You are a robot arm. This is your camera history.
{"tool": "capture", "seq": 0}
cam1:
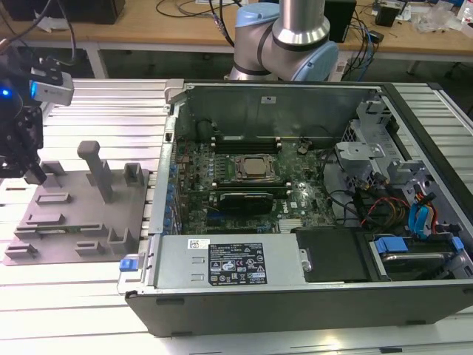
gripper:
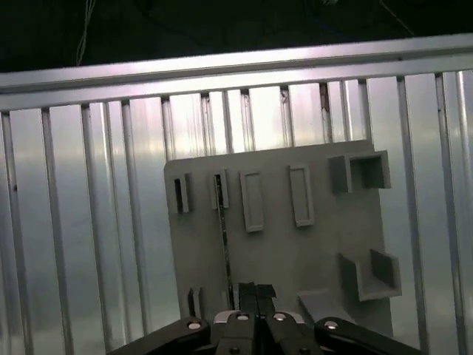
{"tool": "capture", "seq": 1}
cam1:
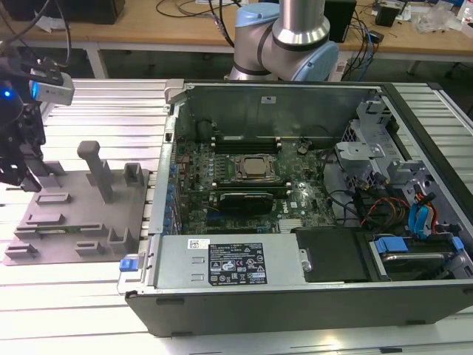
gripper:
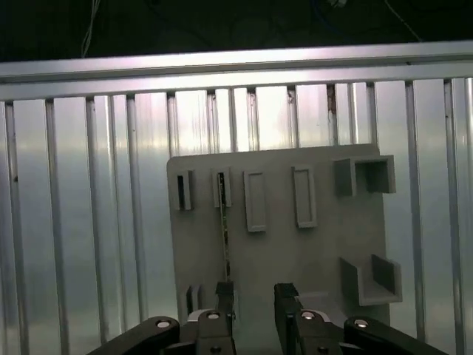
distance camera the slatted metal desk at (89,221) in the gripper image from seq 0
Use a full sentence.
The camera depth at the slatted metal desk at (89,221) in the gripper image from seq 0 is 0.289 m.
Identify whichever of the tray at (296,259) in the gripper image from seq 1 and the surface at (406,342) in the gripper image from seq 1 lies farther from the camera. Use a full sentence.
Checking the tray at (296,259) in the gripper image from seq 1 against the surface at (406,342) in the gripper image from seq 1, the farther from the camera turns out to be the tray at (296,259) in the gripper image from seq 1.
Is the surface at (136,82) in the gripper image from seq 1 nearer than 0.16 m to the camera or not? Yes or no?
no
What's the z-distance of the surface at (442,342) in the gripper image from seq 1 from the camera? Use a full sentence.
The camera depth at the surface at (442,342) in the gripper image from seq 1 is 0.292 m.
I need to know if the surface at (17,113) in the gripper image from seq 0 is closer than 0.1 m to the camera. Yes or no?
no
